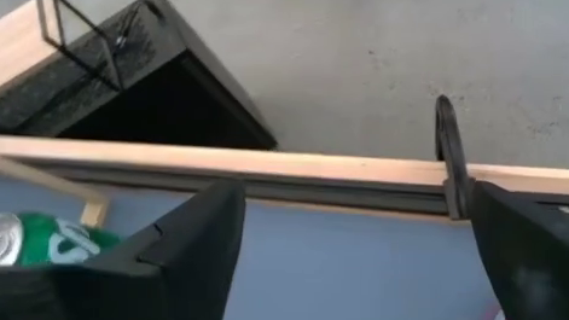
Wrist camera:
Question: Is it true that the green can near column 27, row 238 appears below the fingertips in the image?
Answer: Yes.

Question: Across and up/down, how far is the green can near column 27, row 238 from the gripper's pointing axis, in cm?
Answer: Left: 20.4 centimetres / down: 9.7 centimetres.

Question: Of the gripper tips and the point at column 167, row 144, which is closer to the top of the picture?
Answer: The point at column 167, row 144.

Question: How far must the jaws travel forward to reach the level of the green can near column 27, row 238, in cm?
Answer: 11.3 centimetres.

